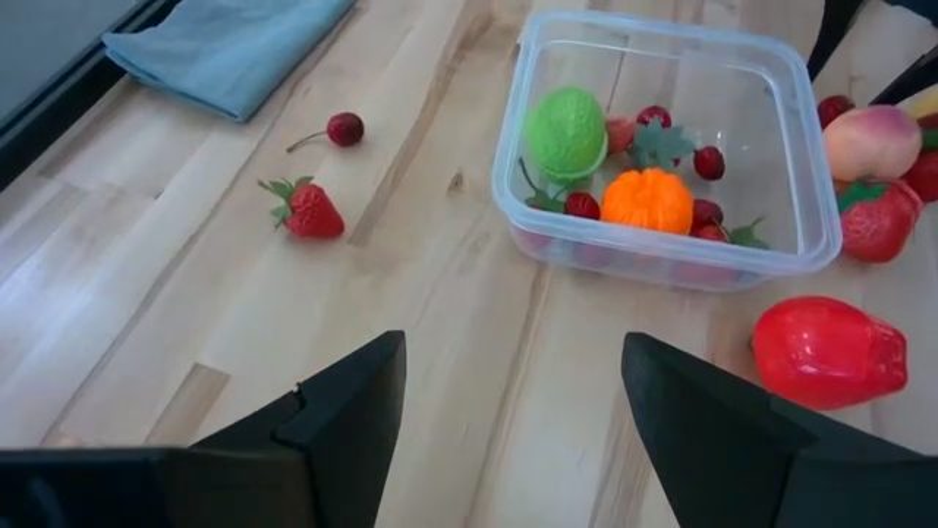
Operator: Which way would a fan aimed from the green ball at the cherry at x=342, y=131 push the air, right or left as seen by the camera?
1: left 2: right
Robot: 1
Operator: If something is placed just left of the strawberry at x=305, y=210 in the picture, is it on the side of the strawberry at x=305, y=210 that faces the green ball?
1: no 2: yes
Robot: 1
